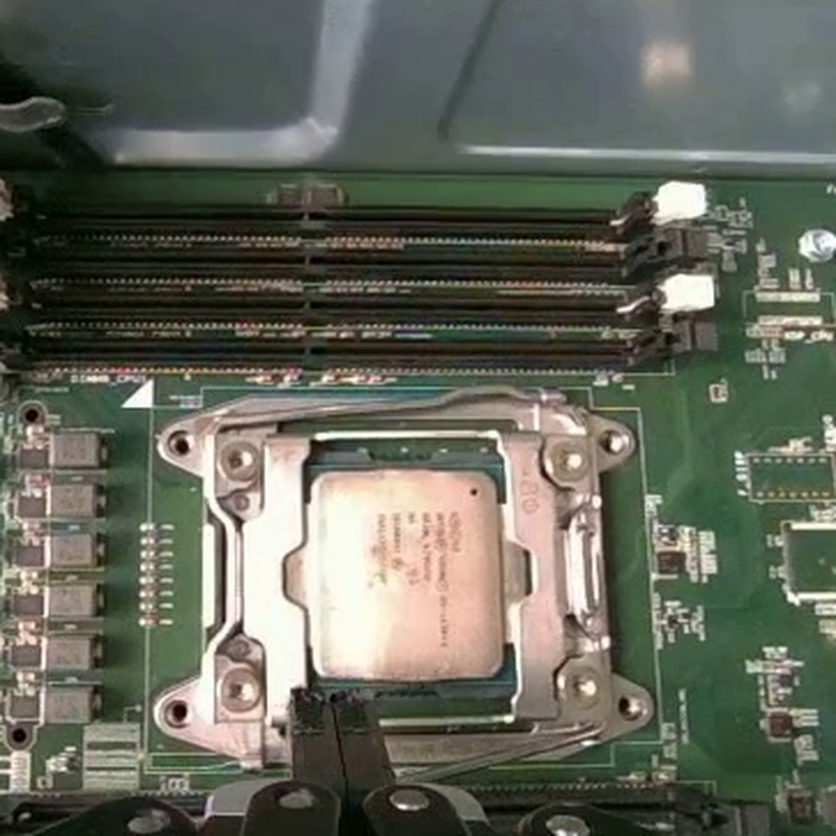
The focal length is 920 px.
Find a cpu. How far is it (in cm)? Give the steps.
Location: (406, 576)
Edges: (401, 470), (401, 680)
Size in the image = 680 - 470 = 210 px
Actual size ≈ 4.3 cm
Distance from the camera = focal length * actual size / size in the image = 920 * 4.3 / 210 = 18.8 cm
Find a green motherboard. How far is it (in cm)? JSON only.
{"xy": [798, 646], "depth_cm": 19.6}
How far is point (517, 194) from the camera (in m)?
0.211
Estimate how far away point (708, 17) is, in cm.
15.8
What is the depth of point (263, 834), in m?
0.103
